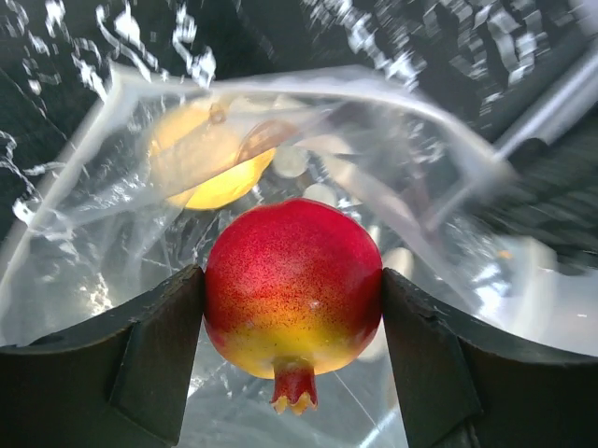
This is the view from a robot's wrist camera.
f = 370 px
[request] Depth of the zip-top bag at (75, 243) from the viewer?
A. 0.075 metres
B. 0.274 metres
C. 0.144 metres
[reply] B. 0.274 metres
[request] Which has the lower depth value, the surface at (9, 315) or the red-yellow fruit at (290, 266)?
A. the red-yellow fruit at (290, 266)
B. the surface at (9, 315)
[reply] A. the red-yellow fruit at (290, 266)
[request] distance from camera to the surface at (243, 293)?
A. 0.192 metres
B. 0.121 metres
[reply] B. 0.121 metres
